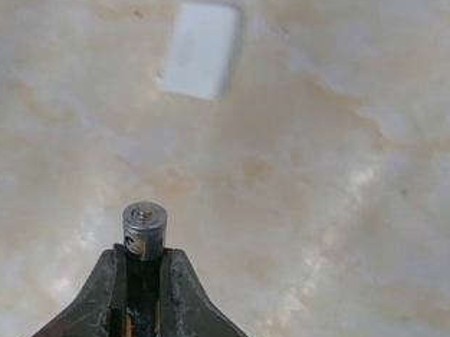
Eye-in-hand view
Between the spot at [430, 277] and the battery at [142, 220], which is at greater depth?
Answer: the spot at [430, 277]
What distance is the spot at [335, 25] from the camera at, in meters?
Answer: 0.306 m.
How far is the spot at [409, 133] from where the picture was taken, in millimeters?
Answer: 292 mm or so.
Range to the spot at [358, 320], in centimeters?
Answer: Depth: 29.5 cm.
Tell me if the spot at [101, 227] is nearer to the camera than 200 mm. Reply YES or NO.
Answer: NO
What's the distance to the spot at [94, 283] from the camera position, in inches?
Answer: 4.6 in, roughly.
